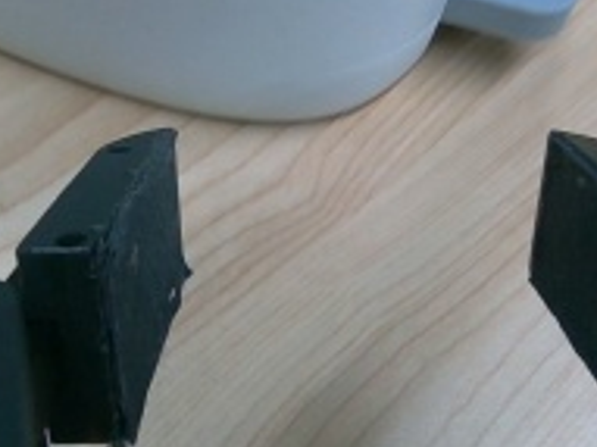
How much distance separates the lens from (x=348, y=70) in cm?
16.7

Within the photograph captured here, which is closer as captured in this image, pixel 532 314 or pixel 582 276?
pixel 582 276

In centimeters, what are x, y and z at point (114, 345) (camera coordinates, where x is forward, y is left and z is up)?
(7.7, 2.1, -1.4)

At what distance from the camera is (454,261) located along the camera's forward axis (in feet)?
0.54

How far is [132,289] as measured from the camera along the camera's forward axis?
0.276 feet

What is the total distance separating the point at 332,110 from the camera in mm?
181

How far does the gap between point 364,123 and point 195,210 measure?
5.3 cm

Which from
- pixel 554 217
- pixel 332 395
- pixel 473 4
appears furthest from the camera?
pixel 473 4

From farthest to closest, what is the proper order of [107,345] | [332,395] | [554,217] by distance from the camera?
[332,395]
[554,217]
[107,345]

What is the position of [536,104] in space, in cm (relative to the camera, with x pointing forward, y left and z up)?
(19.5, -6.9, 3.5)

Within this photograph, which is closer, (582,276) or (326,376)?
(582,276)

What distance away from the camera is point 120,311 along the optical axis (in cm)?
7.9

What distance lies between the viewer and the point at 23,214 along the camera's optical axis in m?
0.16

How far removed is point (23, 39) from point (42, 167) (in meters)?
0.04

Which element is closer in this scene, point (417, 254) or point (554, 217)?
point (554, 217)

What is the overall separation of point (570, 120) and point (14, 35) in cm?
15.6

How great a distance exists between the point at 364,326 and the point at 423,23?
7.7cm

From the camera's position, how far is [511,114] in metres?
0.19

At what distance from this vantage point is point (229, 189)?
17.2 cm

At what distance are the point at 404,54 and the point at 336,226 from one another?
0.05 metres

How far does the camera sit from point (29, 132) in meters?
0.17

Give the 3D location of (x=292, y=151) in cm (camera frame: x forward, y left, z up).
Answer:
(17.9, 0.2, 1.9)

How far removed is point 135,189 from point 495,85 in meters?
0.14
